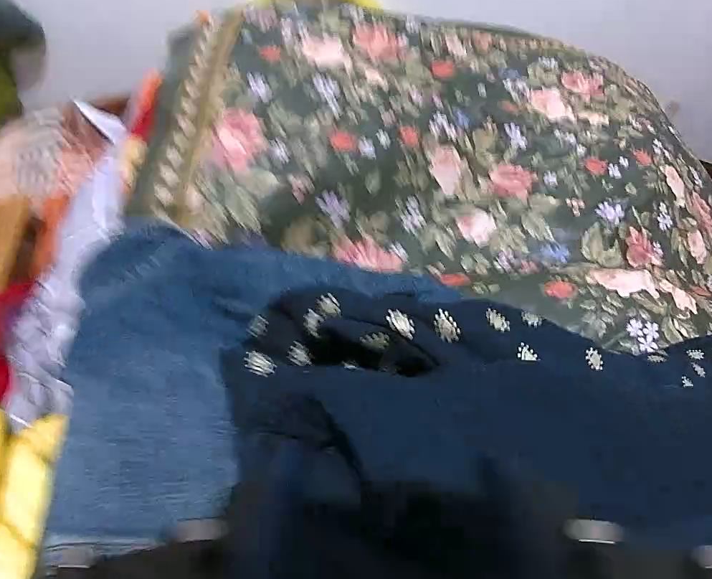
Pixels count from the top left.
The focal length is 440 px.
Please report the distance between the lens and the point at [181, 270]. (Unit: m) 0.201 m
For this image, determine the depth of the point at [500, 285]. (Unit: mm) 312 mm
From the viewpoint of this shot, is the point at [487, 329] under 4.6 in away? No
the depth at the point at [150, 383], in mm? 165 mm
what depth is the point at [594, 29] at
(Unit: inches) 40.5 in
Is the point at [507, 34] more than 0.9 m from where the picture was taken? No
